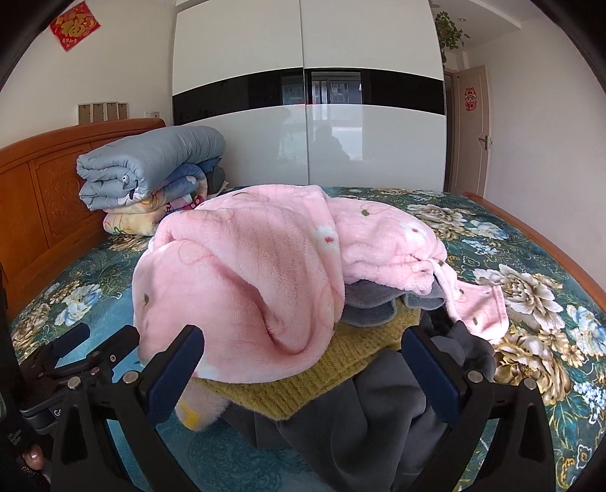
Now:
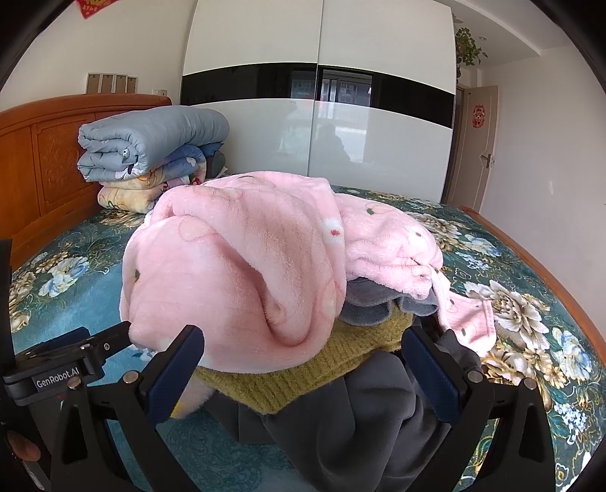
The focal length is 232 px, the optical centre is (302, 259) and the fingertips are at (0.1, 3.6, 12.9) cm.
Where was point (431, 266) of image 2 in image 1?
[434, 259]
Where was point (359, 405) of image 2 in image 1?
[369, 405]
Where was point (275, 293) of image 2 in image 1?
[272, 306]
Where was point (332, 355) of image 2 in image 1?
[339, 358]
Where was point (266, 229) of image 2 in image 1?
[257, 246]
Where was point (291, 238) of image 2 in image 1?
[282, 251]
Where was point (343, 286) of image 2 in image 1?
[341, 291]
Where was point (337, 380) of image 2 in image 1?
[346, 383]
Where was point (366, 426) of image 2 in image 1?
[377, 425]
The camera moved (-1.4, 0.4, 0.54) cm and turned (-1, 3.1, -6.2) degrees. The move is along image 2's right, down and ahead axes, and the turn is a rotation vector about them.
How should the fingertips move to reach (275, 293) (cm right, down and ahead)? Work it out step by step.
In image 1: (272, 306)
Lens distortion: small
With the camera's turn undone = (272, 306) rotated by (1, -3.1, 6.2) degrees = (255, 298)
Shift in x = 255 - 275 = -20 px
Pixels from centre = 255 - 302 = -47 px
Depth = (focal length * move right - pixels from centre * move ahead) / shift = (232 * (-1.4) - (-47) * 0.54) / (-20) = (-324.8 - (-25.38)) / (-20) = -299.42 / (-20) = 15.0 cm
Right of the camera = (x - centre x) * depth / focal length = (275 - 302) * 15.0 / 232 = -1.7 cm
Down from the camera = (y - centre y) * depth / focal length = (293 - 259) * 15.0 / 232 = 2.2 cm
From the fingertips = (right, down, depth) - fingertips = (-1.7, 2.2, 15.0) - (0.1, 3.6, 12.9) = (-1.8, -1.4, 2.1) cm
If I closed now, would that point be between the fingertips? no
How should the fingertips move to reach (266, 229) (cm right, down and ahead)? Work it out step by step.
In image 1: (257, 246)
Lens distortion: small
With the camera's turn undone = (257, 246) rotated by (1, -3.1, 6.2) degrees = (246, 236)
Shift in x = 246 - 266 = -20 px
Pixels from centre = 246 - 302 = -56 px
Depth = (focal length * move right - pixels from centre * move ahead) / shift = (232 * (-1.4) - (-56) * 0.54) / (-20) = (-324.8 - (-30.24)) / (-20) = -294.56 / (-20) = 14.7 cm
Right of the camera = (x - centre x) * depth / focal length = (266 - 302) * 14.7 / 232 = -2.3 cm
Down from the camera = (y - centre y) * depth / focal length = (229 - 259) * 14.7 / 232 = -1.9 cm
From the fingertips = (right, down, depth) - fingertips = (-2.3, -1.9, 14.7) - (0.1, 3.6, 12.9) = (-2.4, -5.5, 1.8) cm
If I closed now, would that point be between the fingertips? no
